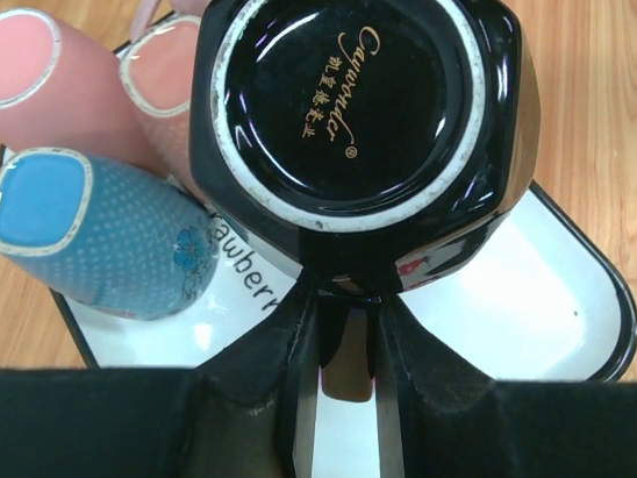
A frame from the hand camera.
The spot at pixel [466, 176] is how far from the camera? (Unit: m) 0.080 meters
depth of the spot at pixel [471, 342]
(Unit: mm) 269 millimeters
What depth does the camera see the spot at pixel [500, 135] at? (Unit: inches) 3.1 inches
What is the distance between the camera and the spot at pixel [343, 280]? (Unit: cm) 9.5 centimeters
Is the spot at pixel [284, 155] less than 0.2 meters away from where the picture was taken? yes
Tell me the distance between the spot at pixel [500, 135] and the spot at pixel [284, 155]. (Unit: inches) 1.4 inches
